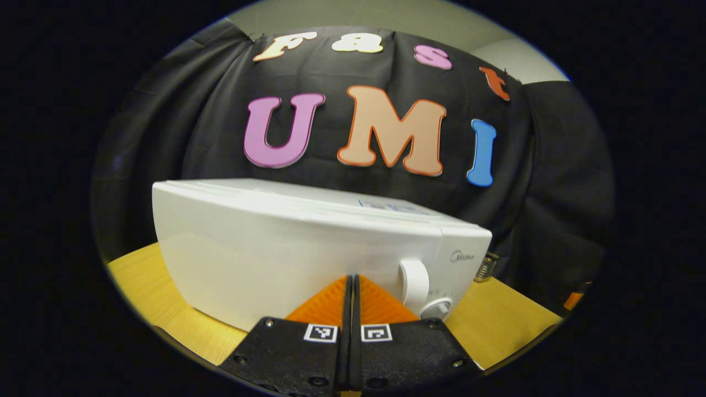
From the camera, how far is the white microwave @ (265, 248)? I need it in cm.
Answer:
about 12.7 cm
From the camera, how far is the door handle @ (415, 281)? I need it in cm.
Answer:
about 12.0 cm
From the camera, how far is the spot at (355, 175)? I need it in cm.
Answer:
about 50.4 cm
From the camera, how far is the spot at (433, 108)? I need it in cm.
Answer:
about 46.6 cm
